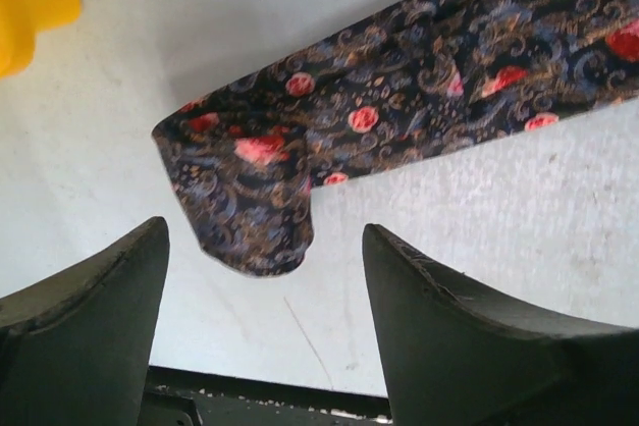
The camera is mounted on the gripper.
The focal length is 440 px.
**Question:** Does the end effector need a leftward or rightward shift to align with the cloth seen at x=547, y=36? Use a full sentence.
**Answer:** In the photo, the cloth seen at x=547, y=36 is found to the right of the gripper.

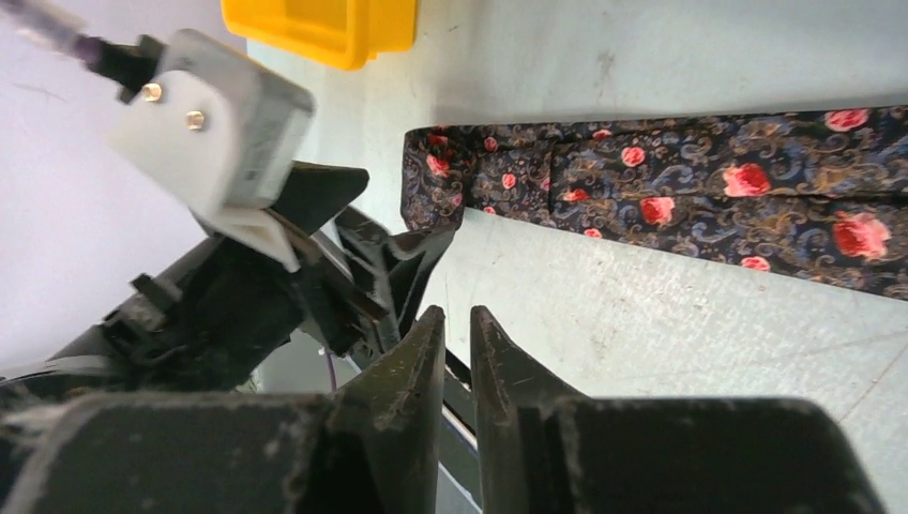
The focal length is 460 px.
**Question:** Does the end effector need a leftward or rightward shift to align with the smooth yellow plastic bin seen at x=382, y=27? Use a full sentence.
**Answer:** In the photo, the smooth yellow plastic bin seen at x=382, y=27 is found to the left of the gripper.

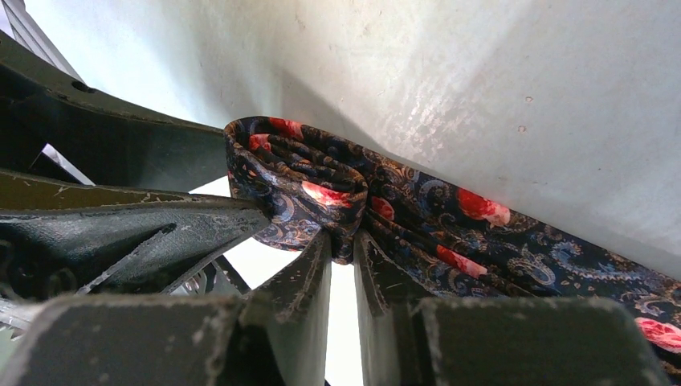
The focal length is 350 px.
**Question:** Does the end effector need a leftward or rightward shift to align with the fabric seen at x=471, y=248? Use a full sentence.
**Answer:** In the photo, the fabric seen at x=471, y=248 is found to the right of the gripper.

